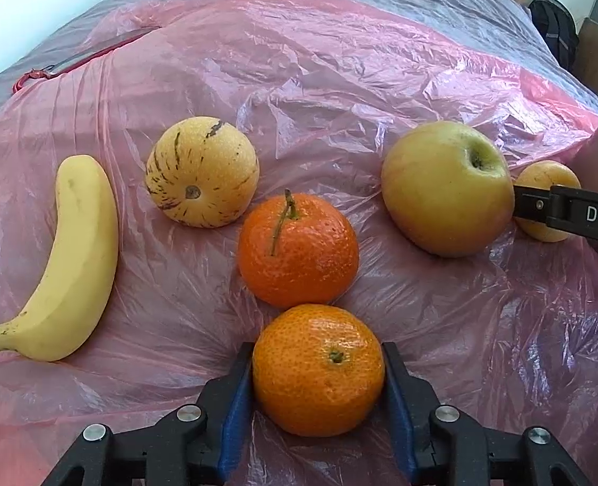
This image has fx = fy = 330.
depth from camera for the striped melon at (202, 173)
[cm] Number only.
12.5
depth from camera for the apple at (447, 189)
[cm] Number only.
12.9
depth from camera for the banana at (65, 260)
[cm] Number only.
10.8
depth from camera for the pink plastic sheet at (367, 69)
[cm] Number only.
23.1
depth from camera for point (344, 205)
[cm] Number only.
15.9
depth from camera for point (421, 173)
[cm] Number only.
13.5
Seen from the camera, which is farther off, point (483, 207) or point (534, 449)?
point (483, 207)
